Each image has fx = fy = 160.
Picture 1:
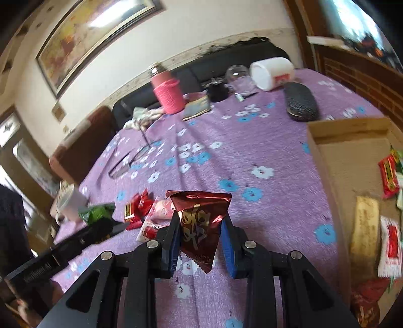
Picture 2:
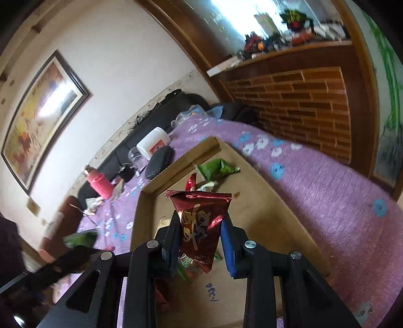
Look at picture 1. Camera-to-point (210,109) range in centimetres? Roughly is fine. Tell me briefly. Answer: Point (210,109) has a depth from the camera of 39 cm.
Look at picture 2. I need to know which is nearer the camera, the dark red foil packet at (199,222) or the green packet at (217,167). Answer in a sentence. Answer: The nearer to the camera, of the dark red foil packet at (199,222) and the green packet at (217,167), is the dark red foil packet.
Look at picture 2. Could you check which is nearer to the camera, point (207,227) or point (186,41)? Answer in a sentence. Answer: Of point (207,227) and point (186,41), the lower depth value goes to point (207,227).
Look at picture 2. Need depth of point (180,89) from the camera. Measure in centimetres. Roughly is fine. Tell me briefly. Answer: The z-distance from the camera to point (180,89) is 153 cm.
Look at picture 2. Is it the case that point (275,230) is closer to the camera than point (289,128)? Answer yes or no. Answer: Yes
